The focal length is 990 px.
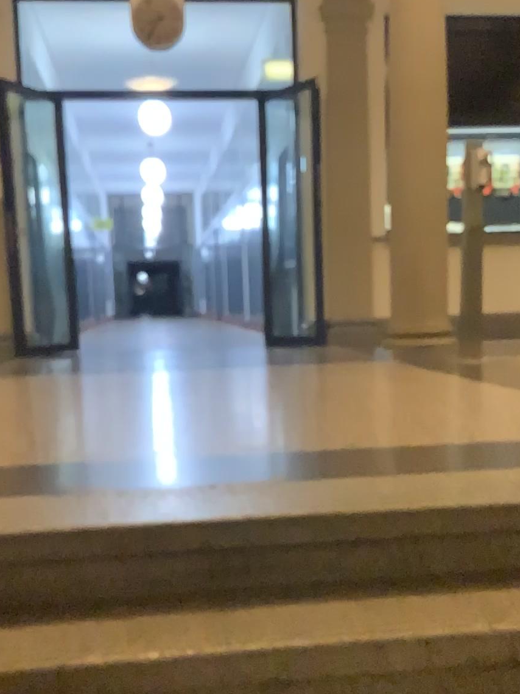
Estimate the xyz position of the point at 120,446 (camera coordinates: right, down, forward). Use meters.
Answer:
(-0.40, 0.28, 2.80)

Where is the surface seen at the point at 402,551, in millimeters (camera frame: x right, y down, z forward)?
(297, 424, 2012)

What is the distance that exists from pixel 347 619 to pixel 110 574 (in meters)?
0.51

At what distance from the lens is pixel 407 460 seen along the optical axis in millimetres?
2377

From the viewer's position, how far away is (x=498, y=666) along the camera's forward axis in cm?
172

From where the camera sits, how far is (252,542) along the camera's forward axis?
6.47 ft

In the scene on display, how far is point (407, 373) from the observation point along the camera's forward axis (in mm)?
4455

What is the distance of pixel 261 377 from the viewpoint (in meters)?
4.48

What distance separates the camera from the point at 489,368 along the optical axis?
176 inches

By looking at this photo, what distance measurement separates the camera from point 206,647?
1.64 m

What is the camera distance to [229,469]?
93.7 inches

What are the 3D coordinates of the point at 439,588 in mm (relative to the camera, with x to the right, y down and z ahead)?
(355, 476, 1911)

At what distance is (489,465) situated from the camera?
229 cm
